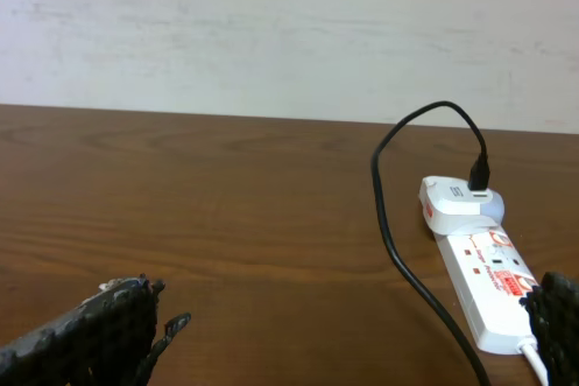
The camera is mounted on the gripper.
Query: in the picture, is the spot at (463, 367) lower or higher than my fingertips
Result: lower
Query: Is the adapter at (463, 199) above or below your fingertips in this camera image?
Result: above
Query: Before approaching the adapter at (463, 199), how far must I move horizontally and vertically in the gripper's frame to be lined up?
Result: right 0.115 meters; down 0.095 meters
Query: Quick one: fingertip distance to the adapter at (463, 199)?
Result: 0.279 meters
